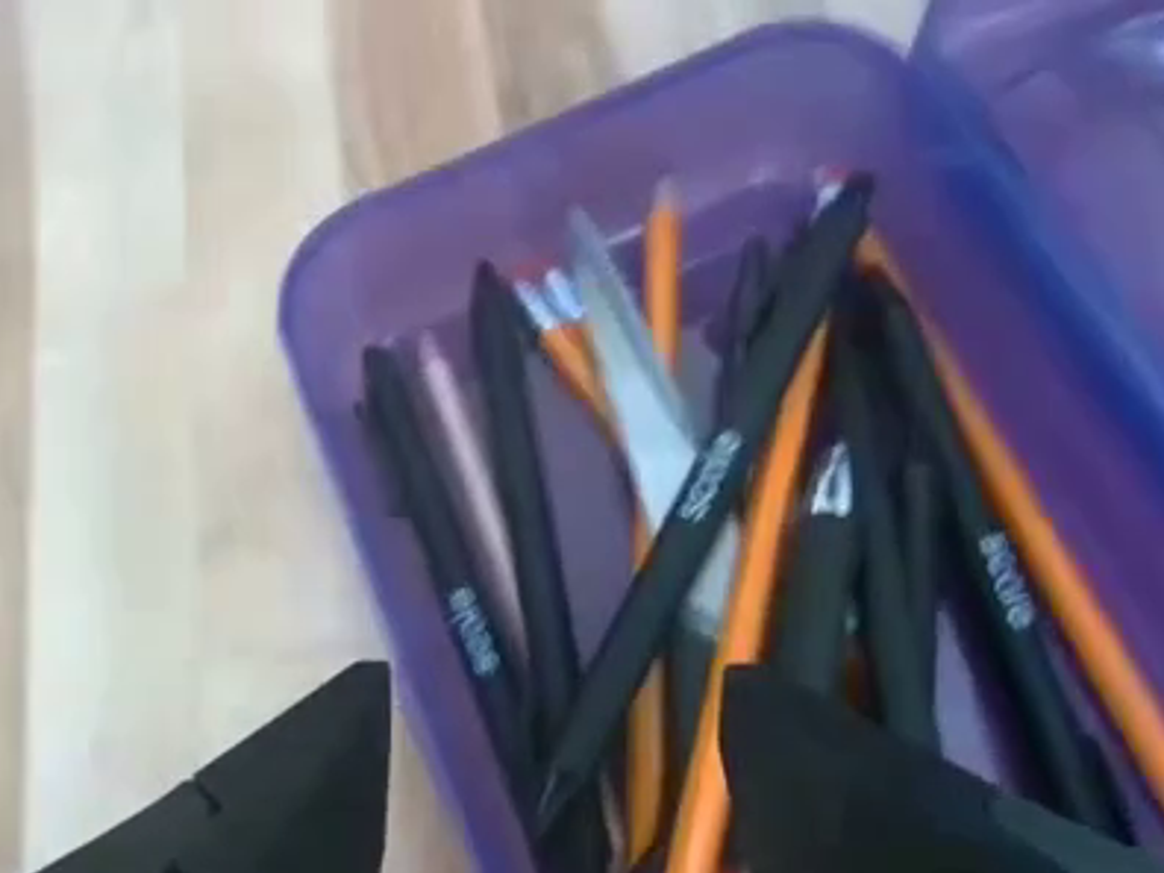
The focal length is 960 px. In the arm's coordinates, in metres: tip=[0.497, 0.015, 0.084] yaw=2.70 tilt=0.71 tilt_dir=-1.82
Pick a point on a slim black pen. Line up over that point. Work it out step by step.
Slim black pen: pixel (1068, 765)
Where the gripper would land: (588, 763)
Error right in the picture: about 0.088 m
Error up in the picture: about -0.001 m
Picture right, in the arm's axes = (cos(yaw), sin(yaw)) = (cos(2.70), sin(2.70)) = (-0.904, 0.427)
Picture up, in the arm's axes = (-sin(yaw), cos(yaw)) = (-0.427, -0.904)
Move = error right * picture right + error up * picture up = 0.088 * (-0.904, 0.427) + (-0.001) * (-0.427, -0.904) = (-0.079, 0.038) m
New position = tip + move = (0.497, 0.015) + (-0.079, 0.038) = (0.418, 0.053) m
Length of the move = sqrt((-0.079)^2 + 0.038^2) = 0.088 m
Lined up already (within 0.02 m)? 0.088 >= 0.02, so no
